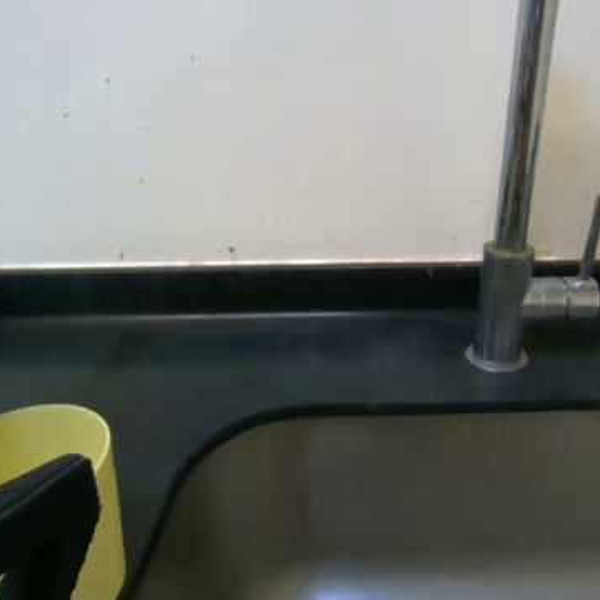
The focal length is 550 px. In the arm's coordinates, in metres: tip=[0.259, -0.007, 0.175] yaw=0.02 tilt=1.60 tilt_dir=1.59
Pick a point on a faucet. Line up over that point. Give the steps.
Faucet: pixel (517, 184)
Going straight down, the gripper lands: below the picture
Gap right in the picture ≈ 0.102 m
Gap up in the picture ≈ 0.308 m
Picture right, in the arm's axes = (cos(yaw), sin(yaw)) = (cos(0.02), sin(0.02)) = (1.000, 0.020)
Picture up, in the arm's axes = (-sin(yaw), cos(yaw)) = (-0.020, 1.000)
Move = gap right × picture right + gap up × picture up = 0.102 × (1.000, 0.020) + 0.308 × (-0.020, 1.000) = (0.096, 0.310) m
New position = tip + move = (0.259, -0.007) + (0.096, 0.310) = (0.355, 0.303) m
Length of the move = √(0.096² + 0.310²) = 0.325 m
Lined up before the move (within 0.02 m)? 0.325 ≥ 0.02, so no
